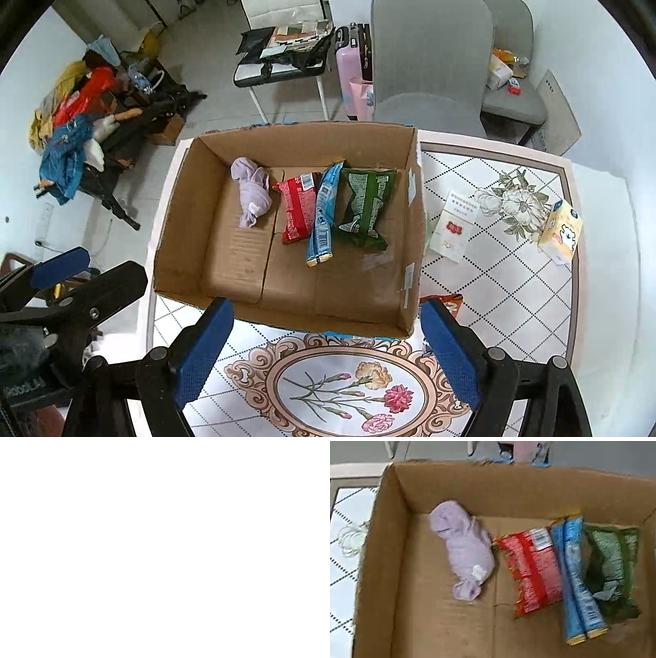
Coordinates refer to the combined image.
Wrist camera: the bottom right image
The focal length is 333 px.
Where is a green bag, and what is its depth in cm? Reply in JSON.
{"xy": [611, 566], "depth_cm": 38.2}
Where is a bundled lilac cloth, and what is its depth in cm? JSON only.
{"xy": [463, 547], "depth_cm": 37.4}
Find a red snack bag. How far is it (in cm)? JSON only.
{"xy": [530, 569], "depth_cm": 38.9}
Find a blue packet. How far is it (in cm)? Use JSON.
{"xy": [578, 582], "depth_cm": 35.7}
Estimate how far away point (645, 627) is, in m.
0.410
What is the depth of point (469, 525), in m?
0.377
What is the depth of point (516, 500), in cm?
40.0
